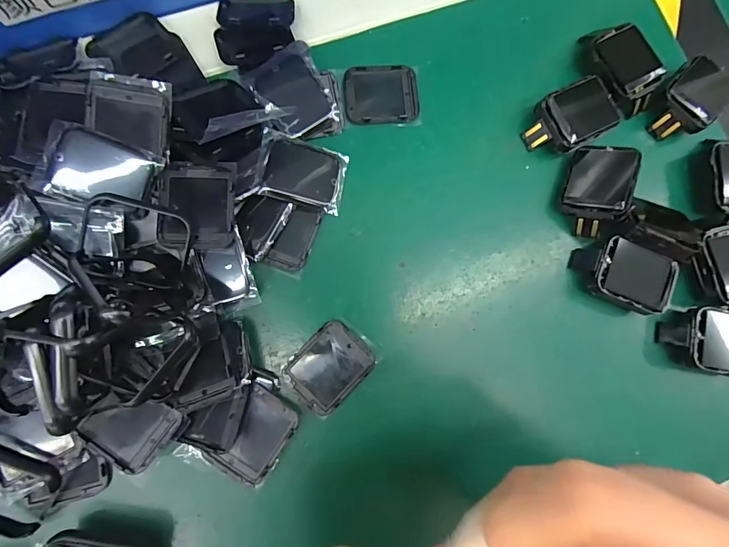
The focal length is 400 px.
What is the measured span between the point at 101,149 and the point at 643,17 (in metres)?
0.305

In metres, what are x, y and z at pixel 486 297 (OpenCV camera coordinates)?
(0.065, 0.013, 0.212)

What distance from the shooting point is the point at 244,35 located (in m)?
0.213

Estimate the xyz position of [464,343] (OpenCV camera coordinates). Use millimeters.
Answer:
(52, 36, 208)

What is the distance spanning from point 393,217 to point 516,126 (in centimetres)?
8.9

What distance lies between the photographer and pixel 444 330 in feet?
0.681

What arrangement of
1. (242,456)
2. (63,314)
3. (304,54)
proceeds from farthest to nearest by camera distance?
(304,54) → (242,456) → (63,314)

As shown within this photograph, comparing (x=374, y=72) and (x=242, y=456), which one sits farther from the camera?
(x=374, y=72)

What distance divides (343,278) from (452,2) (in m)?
0.175

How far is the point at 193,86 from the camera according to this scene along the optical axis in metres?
0.206

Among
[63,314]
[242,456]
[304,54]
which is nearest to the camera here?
[63,314]

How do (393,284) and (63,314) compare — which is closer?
(63,314)

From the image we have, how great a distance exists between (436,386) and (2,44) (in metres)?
0.279

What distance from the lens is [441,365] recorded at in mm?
204

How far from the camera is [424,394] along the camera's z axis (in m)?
0.202

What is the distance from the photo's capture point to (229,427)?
0.584 feet

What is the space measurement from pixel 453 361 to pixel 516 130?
0.439ft

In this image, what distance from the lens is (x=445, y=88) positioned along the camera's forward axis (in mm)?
224

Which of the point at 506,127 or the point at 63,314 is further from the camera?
the point at 506,127

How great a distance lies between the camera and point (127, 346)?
0.606 ft

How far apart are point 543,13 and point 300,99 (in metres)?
0.157

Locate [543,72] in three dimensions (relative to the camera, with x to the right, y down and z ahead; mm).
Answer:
(104, -117, 232)

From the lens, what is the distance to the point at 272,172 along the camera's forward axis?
0.198 meters
